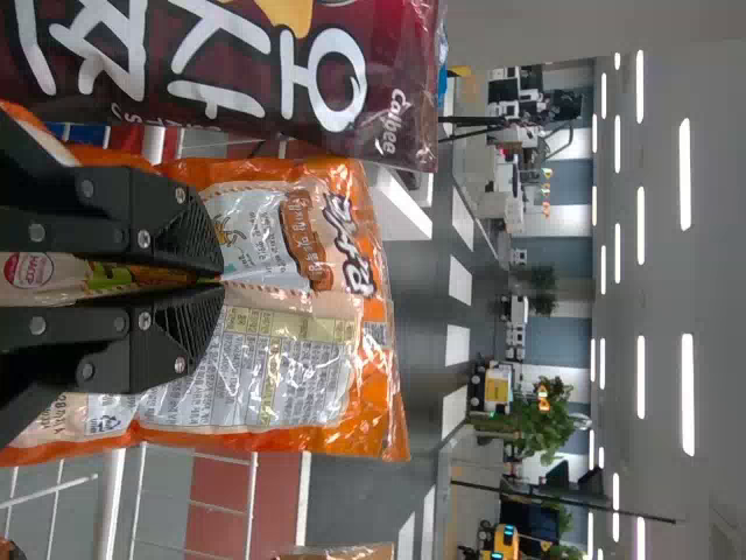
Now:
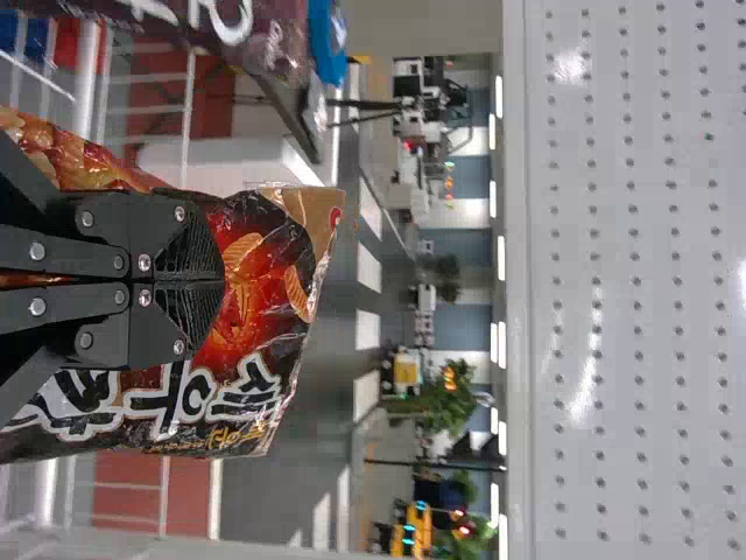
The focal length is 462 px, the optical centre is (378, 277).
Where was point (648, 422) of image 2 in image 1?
out of view
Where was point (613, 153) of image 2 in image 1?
out of view
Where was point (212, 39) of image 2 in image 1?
[312, 127]
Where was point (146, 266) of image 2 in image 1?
moved
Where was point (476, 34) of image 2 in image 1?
[591, 35]
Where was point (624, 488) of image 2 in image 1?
out of view
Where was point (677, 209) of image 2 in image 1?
out of view
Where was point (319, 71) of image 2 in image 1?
hidden
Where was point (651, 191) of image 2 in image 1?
out of view
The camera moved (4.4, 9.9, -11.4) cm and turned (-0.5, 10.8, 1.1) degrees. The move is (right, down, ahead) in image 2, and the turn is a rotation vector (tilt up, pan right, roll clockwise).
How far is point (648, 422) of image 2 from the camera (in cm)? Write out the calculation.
Match in image 1: out of view, so can't triangulate
Estimated depth ≈ 28.4 cm
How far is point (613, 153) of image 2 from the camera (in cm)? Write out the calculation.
Match in image 1: out of view, so can't triangulate
Estimated depth ≈ 30.9 cm
